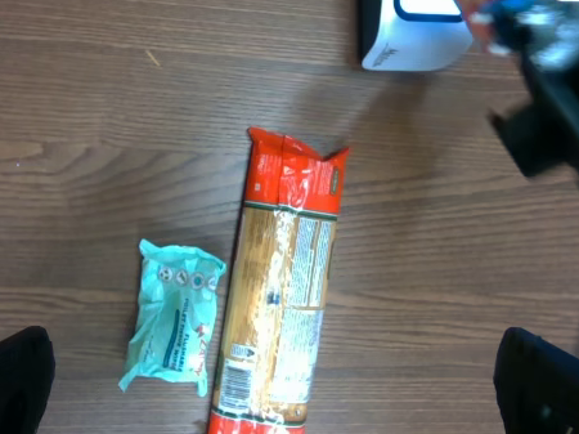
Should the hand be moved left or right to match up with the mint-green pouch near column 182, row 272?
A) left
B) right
A
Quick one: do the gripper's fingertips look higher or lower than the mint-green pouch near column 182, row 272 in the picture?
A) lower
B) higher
A
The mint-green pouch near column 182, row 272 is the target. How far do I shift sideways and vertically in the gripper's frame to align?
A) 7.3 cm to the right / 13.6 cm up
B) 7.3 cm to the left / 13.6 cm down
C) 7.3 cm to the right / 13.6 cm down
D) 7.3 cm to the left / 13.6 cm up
B
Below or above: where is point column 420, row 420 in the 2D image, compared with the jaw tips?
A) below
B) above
A
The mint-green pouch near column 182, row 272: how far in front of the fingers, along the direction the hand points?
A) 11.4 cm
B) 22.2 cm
B
